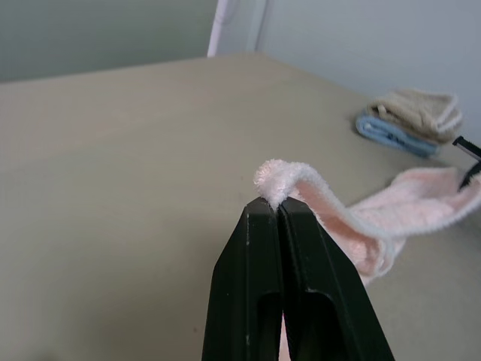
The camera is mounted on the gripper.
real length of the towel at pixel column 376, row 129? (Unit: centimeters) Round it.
14 centimetres

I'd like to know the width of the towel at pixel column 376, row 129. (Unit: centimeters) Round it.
3 centimetres

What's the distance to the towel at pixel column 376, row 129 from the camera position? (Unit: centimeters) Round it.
52 centimetres

